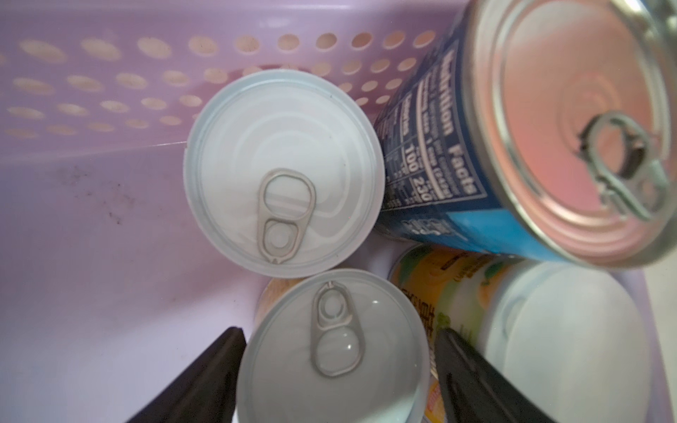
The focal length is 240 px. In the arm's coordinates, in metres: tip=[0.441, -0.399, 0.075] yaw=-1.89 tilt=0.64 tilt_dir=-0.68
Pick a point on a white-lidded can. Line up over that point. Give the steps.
White-lidded can: pixel (330, 348)
Where the gripper would land: (339, 341)
Gap right in the picture ≈ -0.004 m
Gap up in the picture ≈ 0.000 m
Picture right, in the arm's axes = (cos(yaw), sin(yaw)) = (cos(-1.89), sin(-1.89)) = (-0.314, -0.949)
Picture up, in the arm's axes = (-sin(yaw), cos(yaw)) = (0.949, -0.314)
Move = gap right × picture right + gap up × picture up = -0.004 × (-0.314, -0.949) + 0.000 × (0.949, -0.314) = (0.001, 0.004) m
Goal = tip + move = (0.441, -0.399) + (0.001, 0.004) = (0.442, -0.395) m
Distance to move = √(0.001² + 0.004²) = 0.004 m
Lined up before the move (within 0.02 m)? 0.004 < 0.02, so yes
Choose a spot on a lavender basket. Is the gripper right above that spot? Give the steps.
Lavender basket: pixel (109, 92)
Where the gripper would land: (339, 341)
Gap right in the picture ≈ -0.090 m
Gap up in the picture ≈ 0.091 m
Picture right, in the arm's axes = (cos(yaw), sin(yaw)) = (cos(-1.89), sin(-1.89)) = (-0.314, -0.949)
Picture up, in the arm's axes = (-sin(yaw), cos(yaw)) = (0.949, -0.314)
Move = gap right × picture right + gap up × picture up = -0.090 × (-0.314, -0.949) + 0.091 × (0.949, -0.314) = (0.115, 0.057) m
Goal = tip + move = (0.441, -0.399) + (0.115, 0.057) = (0.556, -0.342) m
Distance to move = √(0.115² + 0.057²) = 0.128 m
Lined up (within 0.02 m)? 0.128 ≥ 0.02, so no
